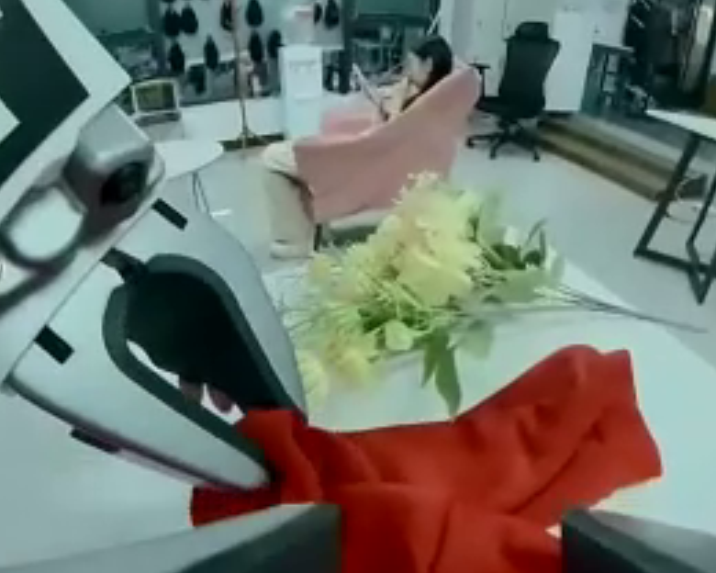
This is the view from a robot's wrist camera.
Input: Using depth, how far is the spot at pixel (108, 257) from the spot at pixel (194, 64)?
A) 3 feet
B) 7 feet
C) 13 feet
Output: C)
Input: In this picture, how far from the camera is the spot at pixel (703, 235)?
A) 13 feet
B) 7 feet
Output: B)
Input: Does the spot at pixel (585, 152) sit beyond the 5 feet mark from the camera?
A) No
B) Yes
Output: B)
Input: From where this photo was taken, how far away is the spot at pixel (194, 64)?
A) 11 feet
B) 30 feet
C) 18 feet
Output: A)
Input: When you look at this picture and think about how far things are from the camera, which would you say is nearer, the spot at pixel (400, 376) or the spot at pixel (108, 257)?
A) the spot at pixel (108, 257)
B) the spot at pixel (400, 376)
Output: A)
Input: Tell me the distance from the viewpoint to the spot at pixel (337, 1).
A) 6 feet
B) 11 feet
Output: B)
Input: The spot at pixel (703, 235) to the spot at pixel (585, 152), how far?
A) 1 foot
B) 5 feet
C) 2 feet
Output: B)
Input: Any idea how far the spot at pixel (337, 1) is from the spot at pixel (400, 376)?
A) 14 feet
B) 103 feet
C) 52 feet
D) 27 feet
Output: A)
